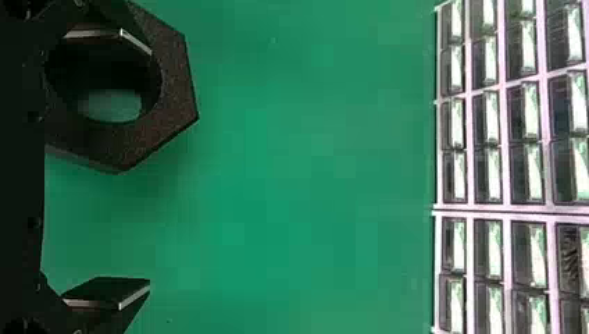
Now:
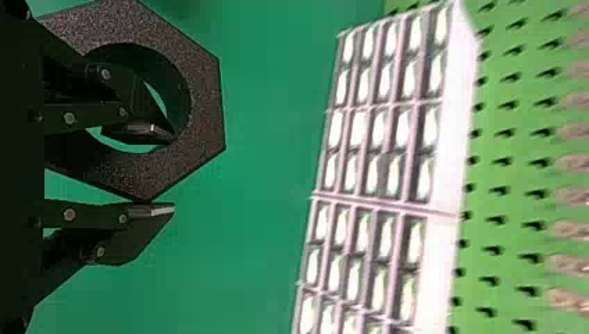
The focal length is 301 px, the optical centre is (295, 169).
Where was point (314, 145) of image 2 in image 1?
[425, 146]
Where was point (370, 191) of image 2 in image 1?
[531, 197]
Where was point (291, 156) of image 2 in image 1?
[406, 163]
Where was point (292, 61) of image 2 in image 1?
[393, 44]
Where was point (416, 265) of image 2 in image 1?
out of view
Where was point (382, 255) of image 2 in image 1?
[584, 290]
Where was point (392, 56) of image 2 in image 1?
[530, 15]
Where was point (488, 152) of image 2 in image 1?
out of view
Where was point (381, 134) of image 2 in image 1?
[533, 118]
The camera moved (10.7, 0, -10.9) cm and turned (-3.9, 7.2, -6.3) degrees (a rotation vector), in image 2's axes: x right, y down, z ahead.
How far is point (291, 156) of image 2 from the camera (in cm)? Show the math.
Match in image 1: (406, 163)
Lens distortion: small
Without the rotation = (406, 163) rotated by (3.9, -7.2, 6.3) degrees = (366, 153)
Shift in x = 366 - 291 = 75 px
Pixels from centre = 366 - 295 = 71 px
Depth = (focal length × move right - pixels from centre × move ahead) / shift = (301 × 10.7 - 71 × (-10.9)) / 75 = (3220.7 - (-773.9)) / 75 = 3994.6 / 75 = 53.3 cm
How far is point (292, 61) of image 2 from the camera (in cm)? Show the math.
Match in image 1: (393, 44)
Lens distortion: small
Without the rotation = (393, 44) rotated by (3.9, -7.2, 6.3) degrees = (369, 34)
Shift in x = 369 - 292 = 77 px
Pixels from centre = 369 - 295 = 74 px
Depth = (focal length × move right - pixels from centre × move ahead) / shift = (301 × 10.7 - 74 × (-10.9)) / 77 = (3220.7 - (-806.6)) / 77 = 4027.3 / 77 = 52.3 cm
